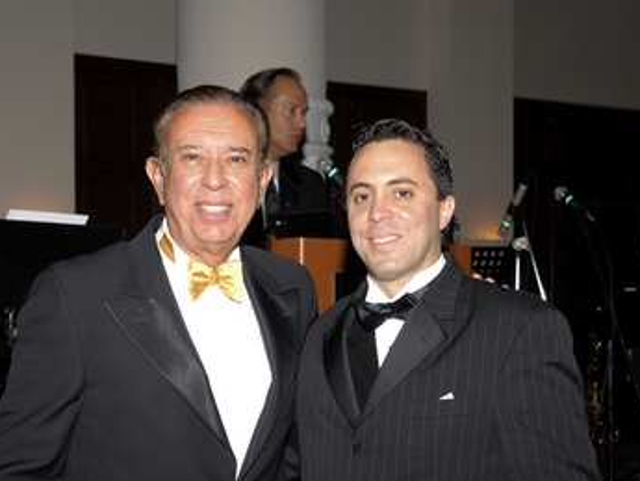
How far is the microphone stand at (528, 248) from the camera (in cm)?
463.7
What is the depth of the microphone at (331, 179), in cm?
389.5
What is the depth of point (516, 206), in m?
5.074
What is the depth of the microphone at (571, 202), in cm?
508.6
